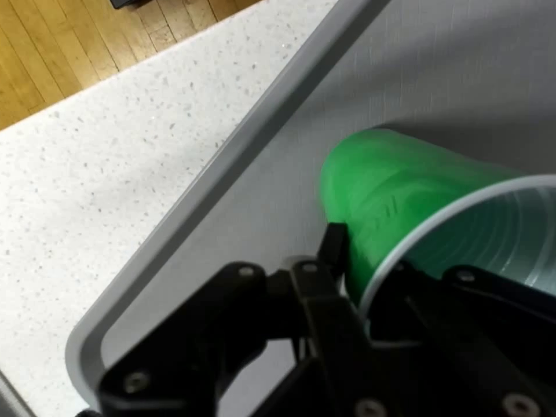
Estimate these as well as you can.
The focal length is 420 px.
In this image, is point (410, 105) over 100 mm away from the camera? Yes.
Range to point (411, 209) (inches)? About 4.9 in.
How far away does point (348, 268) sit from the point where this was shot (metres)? It's 0.130 m away.
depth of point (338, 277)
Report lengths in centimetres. 12.5 cm or so.
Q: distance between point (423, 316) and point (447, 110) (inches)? Close to 6.7 in.
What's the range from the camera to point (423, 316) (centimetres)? It's 9.9 cm away.
